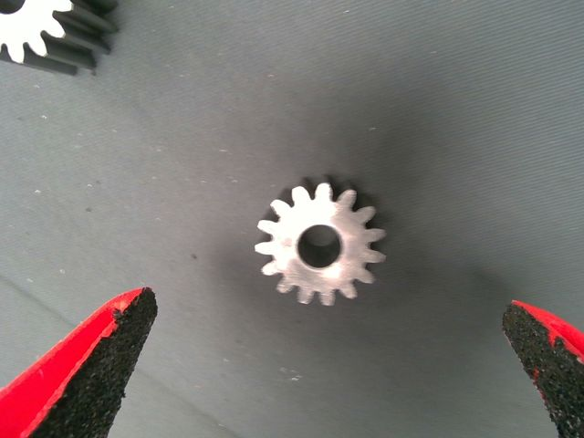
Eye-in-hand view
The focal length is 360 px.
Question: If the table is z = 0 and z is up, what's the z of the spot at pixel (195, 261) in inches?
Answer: Relative to the table, the height of the spot at pixel (195, 261) is 0.0 inches.

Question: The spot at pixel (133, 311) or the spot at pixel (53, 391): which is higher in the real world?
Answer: Of the spot at pixel (133, 311) and the spot at pixel (53, 391), the spot at pixel (53, 391) is higher.

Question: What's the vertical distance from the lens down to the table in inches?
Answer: The camera is 5.2 inches above the table.

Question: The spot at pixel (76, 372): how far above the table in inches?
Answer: Relative to the table, the height of the spot at pixel (76, 372) is 3.2 inches.

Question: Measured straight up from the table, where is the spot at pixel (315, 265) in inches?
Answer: Relative to the table, the height of the spot at pixel (315, 265) is 0.8 inches.

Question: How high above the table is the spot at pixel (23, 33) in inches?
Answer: Measured up from the table, the spot at pixel (23, 33) is at 1.0 inches.

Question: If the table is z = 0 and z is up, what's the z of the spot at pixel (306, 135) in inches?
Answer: The spot at pixel (306, 135) is 0.0 inches above the table.

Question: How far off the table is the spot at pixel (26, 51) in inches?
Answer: Relative to the table, the height of the spot at pixel (26, 51) is 0.9 inches.

